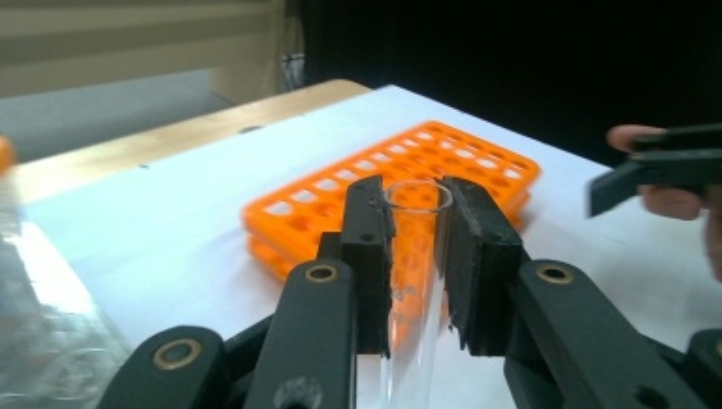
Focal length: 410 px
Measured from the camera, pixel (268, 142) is 17.5 in away.
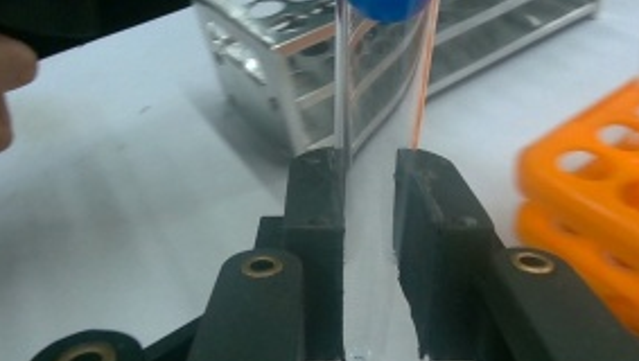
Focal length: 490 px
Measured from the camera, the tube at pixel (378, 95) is 2.7 in away.
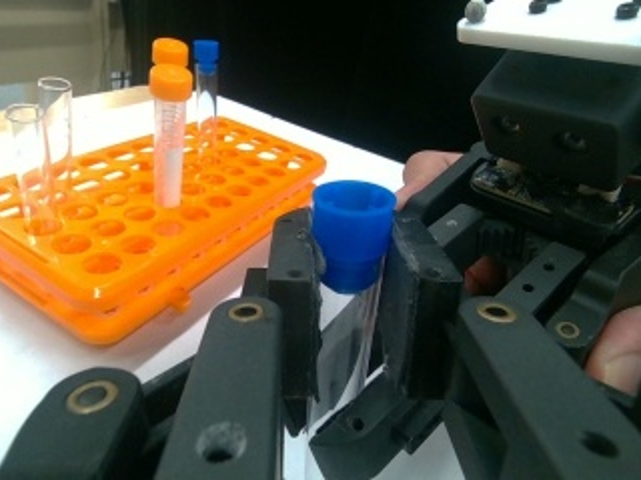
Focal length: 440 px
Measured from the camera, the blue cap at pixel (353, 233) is 3.7 in away.
